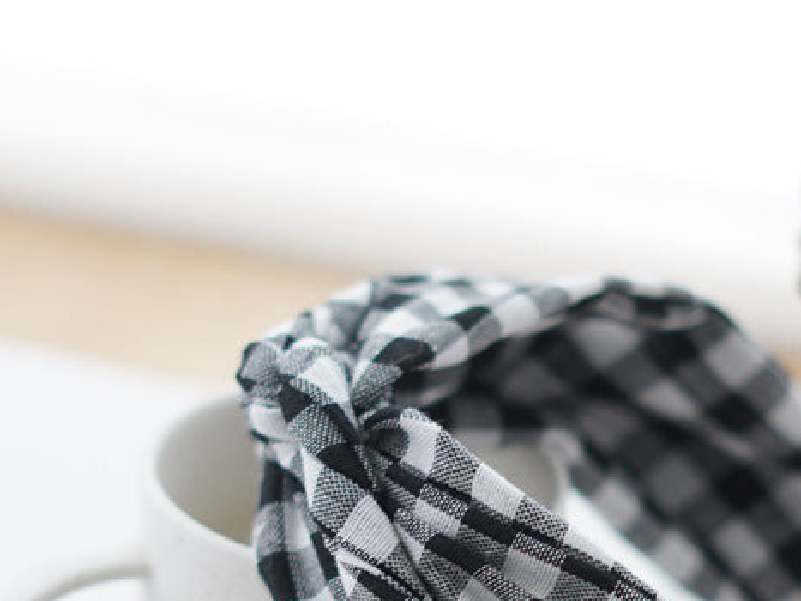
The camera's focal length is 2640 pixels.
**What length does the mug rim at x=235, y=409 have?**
0.084 m

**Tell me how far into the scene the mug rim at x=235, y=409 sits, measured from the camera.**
0.536 m

